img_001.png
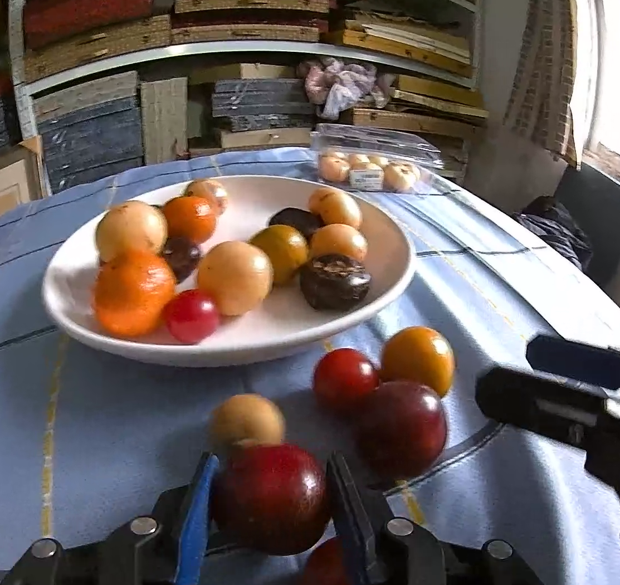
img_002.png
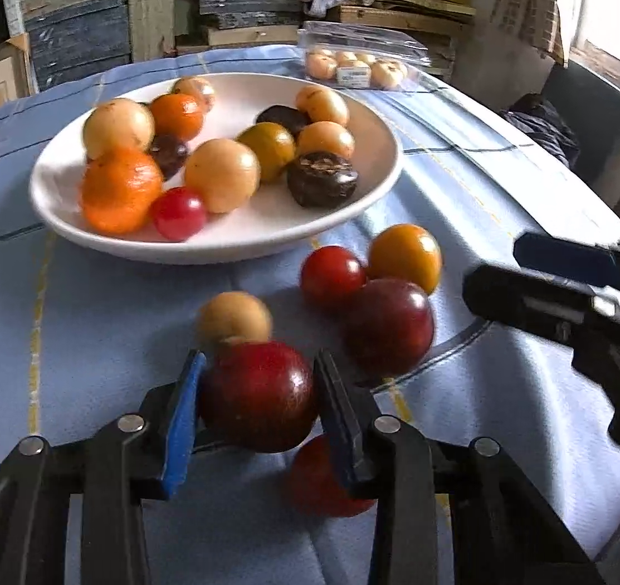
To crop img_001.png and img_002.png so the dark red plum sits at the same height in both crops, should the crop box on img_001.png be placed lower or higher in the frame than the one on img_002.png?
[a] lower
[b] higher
[a]
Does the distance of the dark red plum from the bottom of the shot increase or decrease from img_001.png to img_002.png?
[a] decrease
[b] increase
[b]
